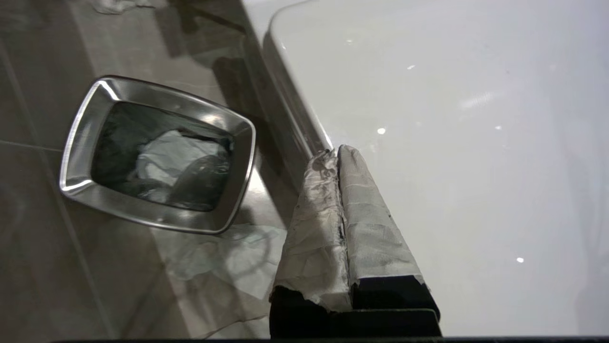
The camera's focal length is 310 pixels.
Input: how much deeper in the frame is the square brushed-steel bin at (76, 142) than the point at (571, 260)
Output: 58 millimetres
Input: depth from camera for the point at (115, 209)
Output: 398 millimetres
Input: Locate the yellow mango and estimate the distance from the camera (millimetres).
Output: no yellow mango visible
